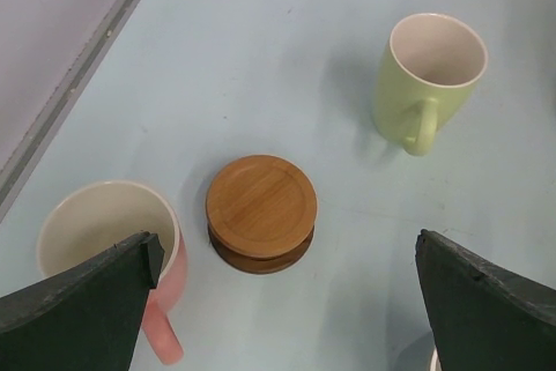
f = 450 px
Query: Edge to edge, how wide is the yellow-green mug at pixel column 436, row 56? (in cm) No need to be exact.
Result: 8 centimetres
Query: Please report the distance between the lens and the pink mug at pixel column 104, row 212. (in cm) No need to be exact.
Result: 30 centimetres
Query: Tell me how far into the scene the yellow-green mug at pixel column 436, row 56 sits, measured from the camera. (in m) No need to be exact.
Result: 0.41 metres
